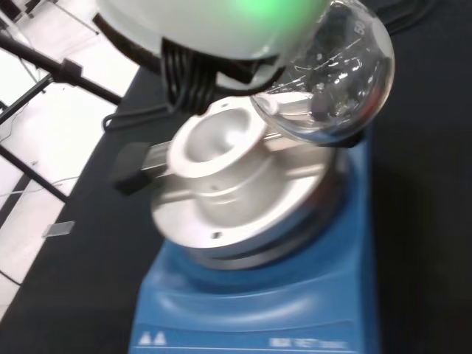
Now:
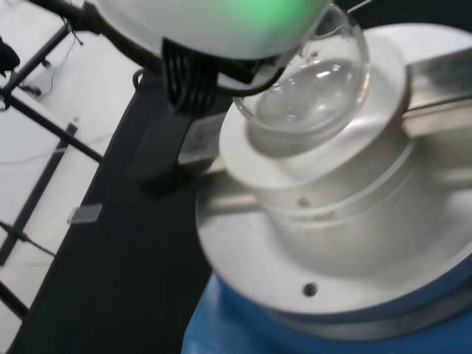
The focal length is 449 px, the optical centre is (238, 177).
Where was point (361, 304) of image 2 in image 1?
[241, 238]
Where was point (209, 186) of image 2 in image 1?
[161, 187]
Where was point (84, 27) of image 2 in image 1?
[63, 79]
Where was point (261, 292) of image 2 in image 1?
[189, 240]
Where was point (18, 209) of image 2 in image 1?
out of view
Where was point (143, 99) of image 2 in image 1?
[111, 138]
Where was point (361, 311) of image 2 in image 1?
[241, 243]
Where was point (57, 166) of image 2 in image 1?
[13, 208]
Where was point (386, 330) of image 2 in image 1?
[259, 259]
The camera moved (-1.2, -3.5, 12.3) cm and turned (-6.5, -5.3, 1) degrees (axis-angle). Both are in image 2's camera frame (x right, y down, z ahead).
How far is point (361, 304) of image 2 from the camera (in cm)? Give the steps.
Match in image 1: (241, 238)
Lens distortion: small
Corrected for the turn = (241, 238) rotated by (6.5, 5.3, -1) degrees = (283, 186)
Parallax in y = 186 - 304 = -118 px
Pixels from centre = 186 - 177 = 9 px
Depth = (focal length * move down - pixels from centre * move ahead) / parallax = (449 * (-3.5) - 9 * 12.3) / (-118) = (-1571.5 - 110.7) / (-118) = -1682.2 / (-118) = 14.3 cm
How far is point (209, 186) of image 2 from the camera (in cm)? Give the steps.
Match in image 1: (161, 187)
Lens distortion: small
Corrected for the turn = (161, 187) rotated by (6.5, 5.3, -1) degrees = (203, 137)
Parallax in y = 137 - 186 = -49 px
Pixels from centre = 137 - 177 = -40 px
Depth = (focal length * move down - pixels from centre * move ahead) / parallax = (449 * (-3.5) - (-40) * 12.3) / (-49) = (-1571.5 - (-492)) / (-49) = -1079.5 / (-49) = 22.0 cm
